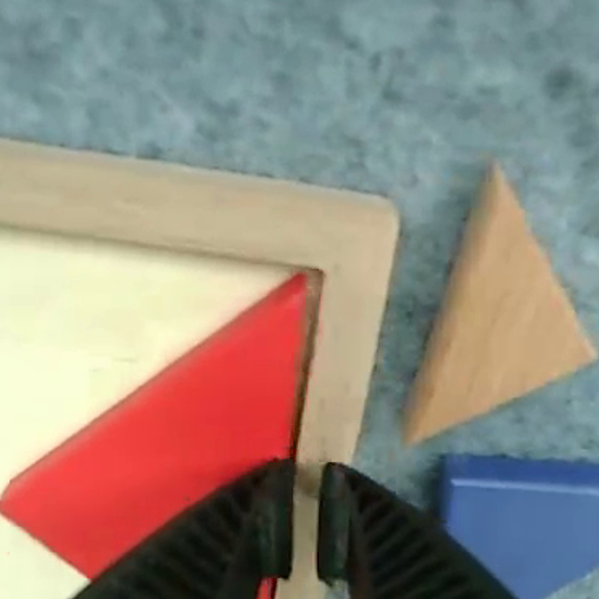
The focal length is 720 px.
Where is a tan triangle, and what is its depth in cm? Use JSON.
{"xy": [493, 318], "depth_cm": 10.7}
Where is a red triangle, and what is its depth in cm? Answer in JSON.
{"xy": [181, 429], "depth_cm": 11.7}
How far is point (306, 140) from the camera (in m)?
0.104
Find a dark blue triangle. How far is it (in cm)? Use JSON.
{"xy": [559, 514], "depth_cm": 12.5}
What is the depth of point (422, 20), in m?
0.096
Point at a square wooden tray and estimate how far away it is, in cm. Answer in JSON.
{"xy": [95, 184], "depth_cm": 9.6}
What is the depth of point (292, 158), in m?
0.105
